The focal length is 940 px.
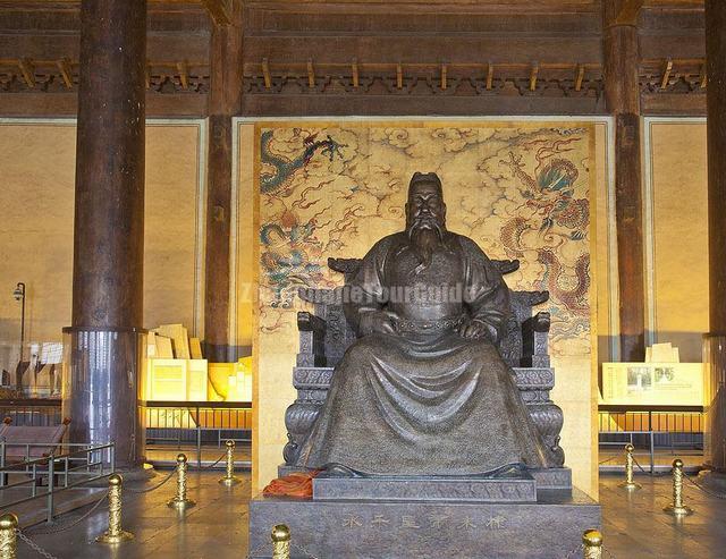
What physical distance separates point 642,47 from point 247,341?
6.17 metres

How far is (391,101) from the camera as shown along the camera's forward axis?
1195 cm

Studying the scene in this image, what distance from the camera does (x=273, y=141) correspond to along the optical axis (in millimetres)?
7285

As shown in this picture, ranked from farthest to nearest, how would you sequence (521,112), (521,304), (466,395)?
(521,112) > (521,304) > (466,395)

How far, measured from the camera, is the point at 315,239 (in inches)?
286

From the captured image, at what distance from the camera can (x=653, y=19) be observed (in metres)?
11.9

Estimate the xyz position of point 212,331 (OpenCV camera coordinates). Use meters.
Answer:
(-1.84, 0.64, 11.52)

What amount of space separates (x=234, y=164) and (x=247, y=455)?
14.3 feet

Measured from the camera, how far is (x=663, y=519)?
5688 mm

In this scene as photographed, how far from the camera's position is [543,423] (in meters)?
4.95

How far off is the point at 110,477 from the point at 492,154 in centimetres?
441

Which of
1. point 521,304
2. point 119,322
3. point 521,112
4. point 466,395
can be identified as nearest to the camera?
point 466,395

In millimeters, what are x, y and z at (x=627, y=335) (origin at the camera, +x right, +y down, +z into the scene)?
(3212, 674, 11398)

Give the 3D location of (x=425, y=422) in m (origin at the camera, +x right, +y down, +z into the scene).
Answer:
(0.31, 0.70, 4.57)

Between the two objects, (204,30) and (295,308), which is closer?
(295,308)

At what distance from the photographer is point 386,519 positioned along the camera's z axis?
424 cm

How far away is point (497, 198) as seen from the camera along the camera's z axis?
26.1 feet

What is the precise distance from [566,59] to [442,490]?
28.1 ft

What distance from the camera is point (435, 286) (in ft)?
17.7

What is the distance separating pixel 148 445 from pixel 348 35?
5.59 metres

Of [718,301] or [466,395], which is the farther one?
[718,301]

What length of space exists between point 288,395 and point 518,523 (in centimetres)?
261
